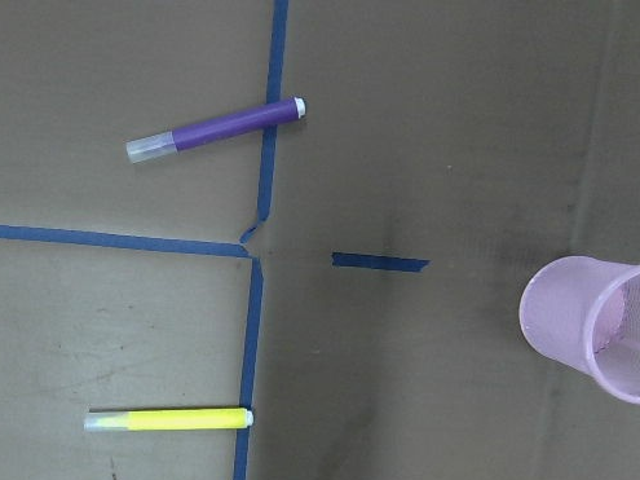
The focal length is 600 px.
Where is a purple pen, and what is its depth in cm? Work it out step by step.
Pixel: (215, 130)
Endpoints: (127, 153), (305, 106)
Apparent size = √((305 - 127)² + (153 - 106)²) = 184 px
True size ≈ 13.6 cm
Distance from the camera = focal length × true size / apparent size = 600 × 13.6 / 184 = 44.3 cm
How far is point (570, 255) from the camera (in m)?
0.459
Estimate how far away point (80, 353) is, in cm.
47.5
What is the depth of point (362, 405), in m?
0.480
